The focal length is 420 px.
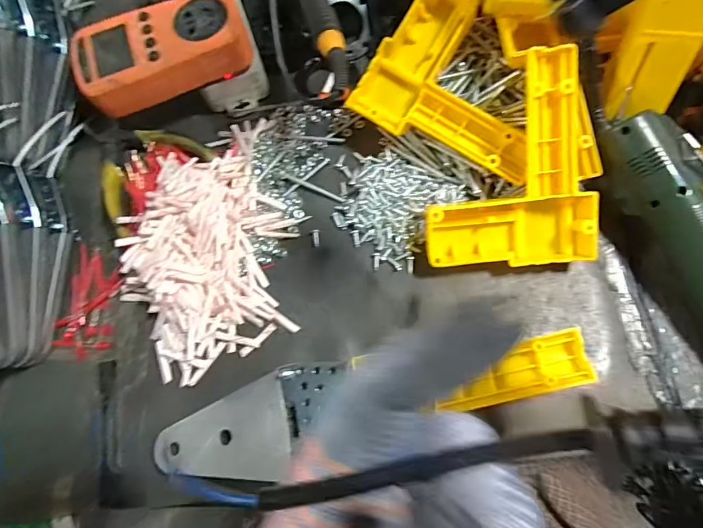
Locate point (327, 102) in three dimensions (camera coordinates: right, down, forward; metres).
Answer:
(-0.021, -0.143, 0.366)

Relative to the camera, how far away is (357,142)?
353mm

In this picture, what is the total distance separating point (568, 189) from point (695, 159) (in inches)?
3.15

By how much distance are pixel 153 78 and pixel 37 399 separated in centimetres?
25.4

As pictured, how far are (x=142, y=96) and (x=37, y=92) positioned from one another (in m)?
0.093

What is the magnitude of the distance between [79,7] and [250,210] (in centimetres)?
29.7

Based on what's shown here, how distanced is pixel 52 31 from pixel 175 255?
0.218 metres

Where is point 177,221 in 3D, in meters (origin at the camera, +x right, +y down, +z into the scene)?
(-0.127, -0.032, 0.313)

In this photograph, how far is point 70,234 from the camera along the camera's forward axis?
13.36 inches

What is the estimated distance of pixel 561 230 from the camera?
0.307 meters

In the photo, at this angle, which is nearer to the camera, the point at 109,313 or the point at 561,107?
the point at 561,107

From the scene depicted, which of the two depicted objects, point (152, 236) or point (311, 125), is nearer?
point (152, 236)

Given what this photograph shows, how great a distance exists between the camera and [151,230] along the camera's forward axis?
31.1 cm

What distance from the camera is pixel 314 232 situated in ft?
1.092

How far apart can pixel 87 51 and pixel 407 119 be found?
9.82 inches

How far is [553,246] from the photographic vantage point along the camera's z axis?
0.311 meters

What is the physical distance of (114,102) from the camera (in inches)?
12.58

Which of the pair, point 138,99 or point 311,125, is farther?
point 311,125

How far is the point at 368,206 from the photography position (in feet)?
1.062

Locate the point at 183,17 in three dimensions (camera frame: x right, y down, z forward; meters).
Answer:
(-0.128, -0.189, 0.318)

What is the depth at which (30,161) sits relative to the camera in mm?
329
